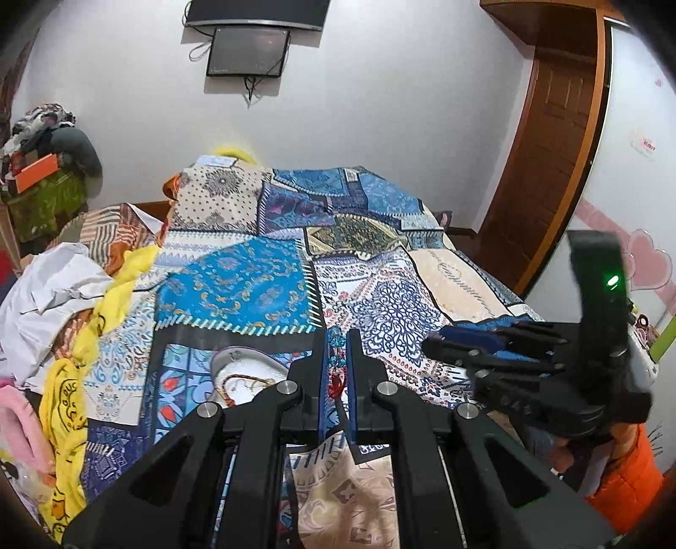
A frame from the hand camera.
| point (145,144) range from camera | 103.4 centimetres. |
| lens-to-point (339,197) distance | 80.2 centimetres. |
| viewer distance to point (274,82) | 109.7 centimetres. |
| point (519,204) to point (274,82) dist | 192.4 centimetres. |
| distance camera to point (560,311) | 92.5 centimetres. |
| depth reading for point (519,204) | 165.0 centimetres. |
| camera-to-point (175,410) distance | 19.1 centimetres. |
